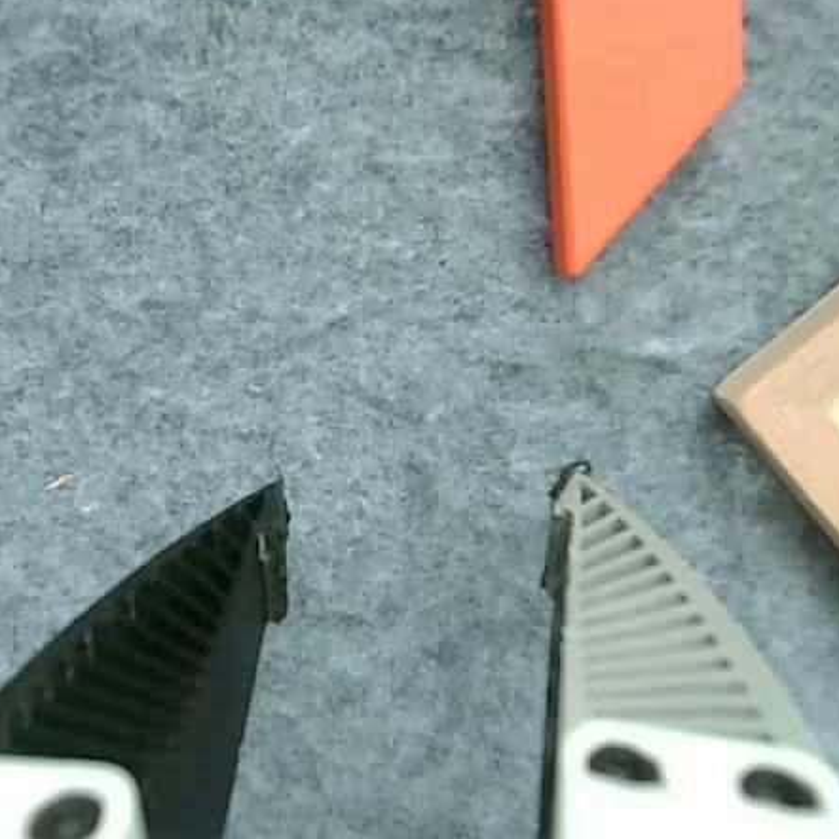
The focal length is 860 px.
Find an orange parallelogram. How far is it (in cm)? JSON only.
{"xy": [638, 2], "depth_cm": 11.4}
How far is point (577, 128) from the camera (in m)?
0.118
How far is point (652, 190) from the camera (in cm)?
11.9
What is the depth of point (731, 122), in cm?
12.6
